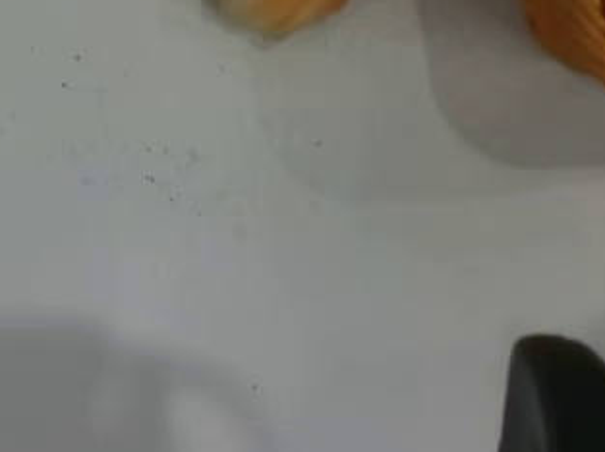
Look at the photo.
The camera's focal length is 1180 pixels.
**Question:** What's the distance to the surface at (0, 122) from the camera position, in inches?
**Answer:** Approximately 14.8 in.

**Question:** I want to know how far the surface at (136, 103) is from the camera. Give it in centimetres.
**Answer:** Approximately 38.9 cm.

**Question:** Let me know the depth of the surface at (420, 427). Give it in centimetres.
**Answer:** Approximately 40.2 cm.

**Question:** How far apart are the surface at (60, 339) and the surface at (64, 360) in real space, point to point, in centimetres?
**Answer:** Approximately 0.7 cm.

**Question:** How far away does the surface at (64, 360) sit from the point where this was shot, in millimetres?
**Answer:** Approximately 375 mm.

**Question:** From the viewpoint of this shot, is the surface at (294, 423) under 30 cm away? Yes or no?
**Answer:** No.

